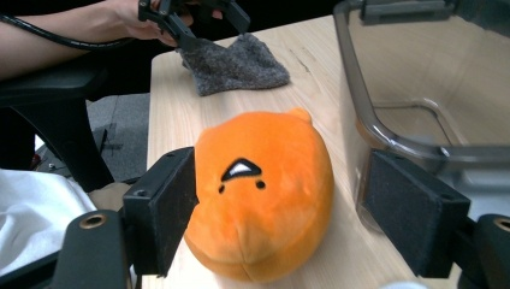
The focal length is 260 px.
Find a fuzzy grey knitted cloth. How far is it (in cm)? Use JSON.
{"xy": [239, 66], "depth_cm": 39.2}
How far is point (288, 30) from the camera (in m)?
0.553
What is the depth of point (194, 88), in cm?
43.7
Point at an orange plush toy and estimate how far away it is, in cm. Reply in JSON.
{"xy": [258, 225], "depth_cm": 15.3}
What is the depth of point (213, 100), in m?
0.405
